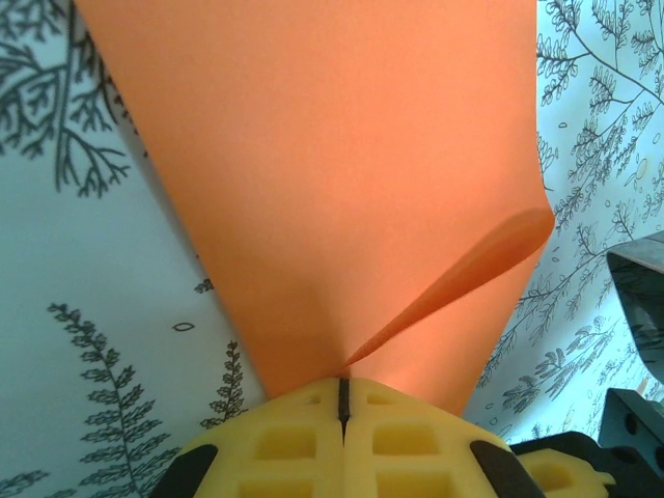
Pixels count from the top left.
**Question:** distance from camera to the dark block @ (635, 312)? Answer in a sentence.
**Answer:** It's about 11.5 centimeters away.

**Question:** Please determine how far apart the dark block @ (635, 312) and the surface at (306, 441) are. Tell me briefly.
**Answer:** Estimated: 10.3 centimeters.

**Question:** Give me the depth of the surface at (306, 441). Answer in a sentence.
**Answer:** The camera is 7.1 centimeters from the surface at (306, 441).

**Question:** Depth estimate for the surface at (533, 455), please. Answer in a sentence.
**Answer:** That's 12.3 centimeters.

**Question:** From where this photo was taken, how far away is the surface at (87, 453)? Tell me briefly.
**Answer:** Depth: 6.3 centimeters.

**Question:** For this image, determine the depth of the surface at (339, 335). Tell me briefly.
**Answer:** Roughly 8.8 centimeters from the viewpoint.

